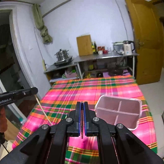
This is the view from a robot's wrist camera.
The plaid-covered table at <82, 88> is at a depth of 0.585 m.
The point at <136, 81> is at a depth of 1.333 m.
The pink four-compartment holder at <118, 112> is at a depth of 0.209 m.
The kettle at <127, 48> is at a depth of 1.005 m.
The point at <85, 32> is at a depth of 1.384 m.
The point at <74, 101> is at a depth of 0.471 m.
